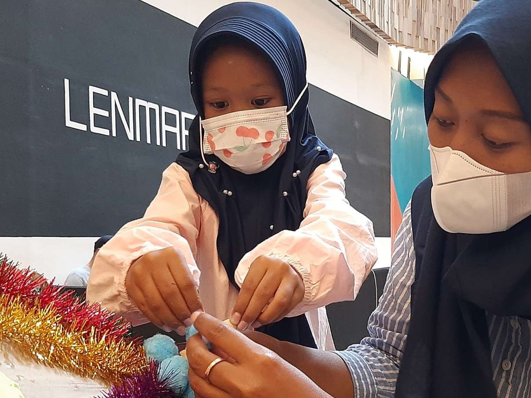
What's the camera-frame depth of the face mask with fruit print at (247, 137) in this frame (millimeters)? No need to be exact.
~823 millimetres

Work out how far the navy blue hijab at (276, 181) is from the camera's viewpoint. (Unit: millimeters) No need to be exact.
~893 millimetres

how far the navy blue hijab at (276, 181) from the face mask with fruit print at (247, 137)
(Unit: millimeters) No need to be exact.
~88 millimetres

